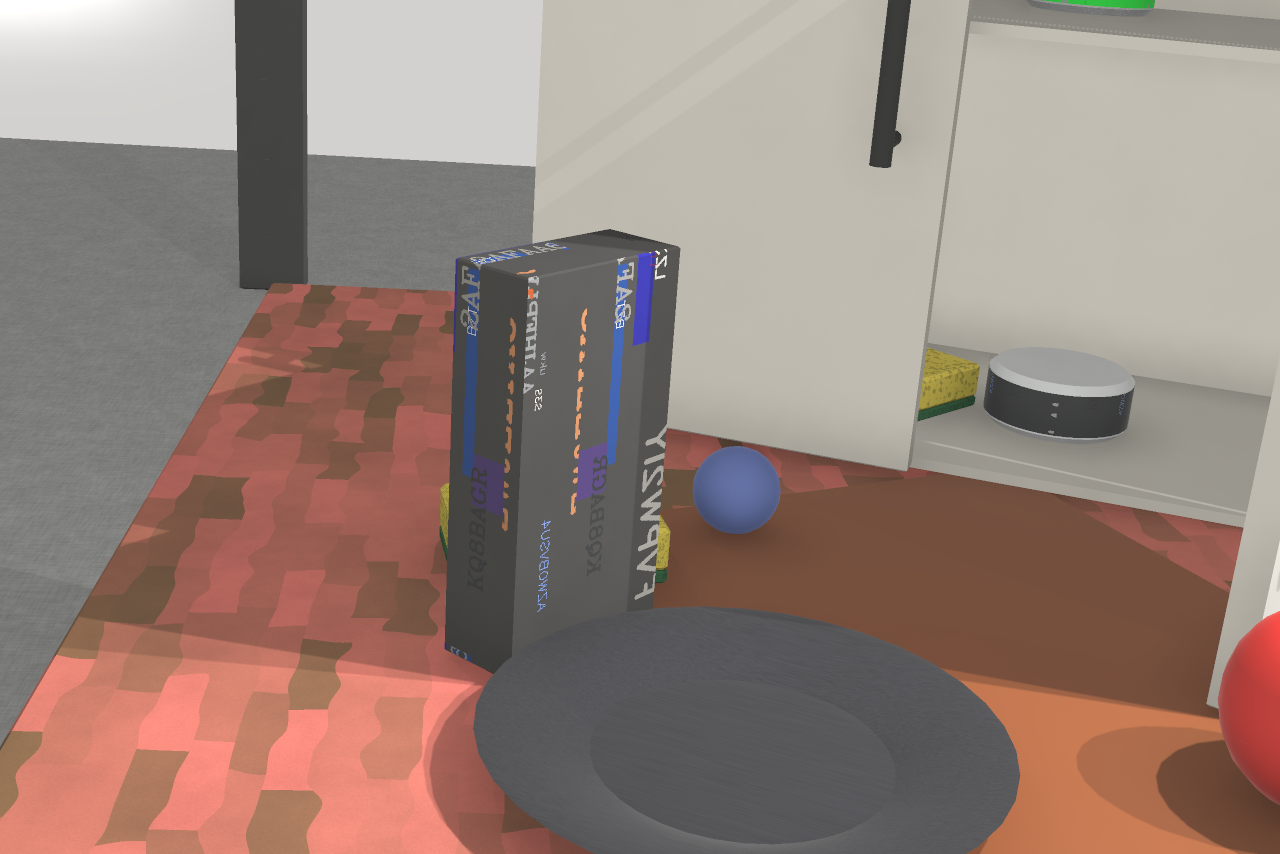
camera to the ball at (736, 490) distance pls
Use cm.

~75.3 centimeters

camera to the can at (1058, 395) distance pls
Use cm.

~90.7 centimeters

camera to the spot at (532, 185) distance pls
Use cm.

~487.1 centimeters

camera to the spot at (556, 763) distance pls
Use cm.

~55.1 centimeters

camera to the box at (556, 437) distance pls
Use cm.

~60.4 centimeters

